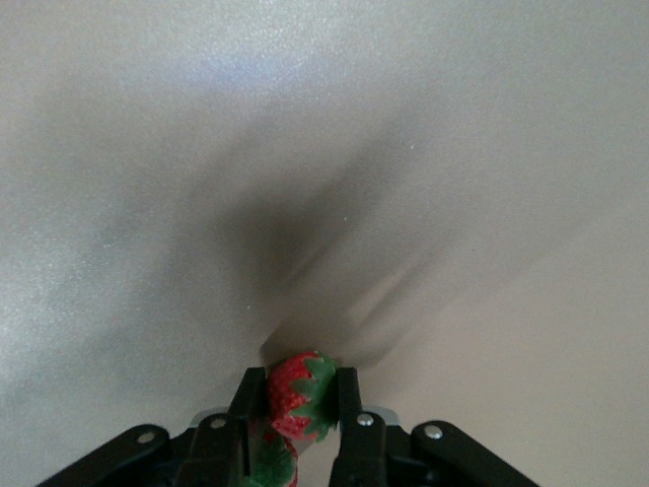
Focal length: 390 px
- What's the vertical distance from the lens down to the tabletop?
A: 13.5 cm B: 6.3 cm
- A
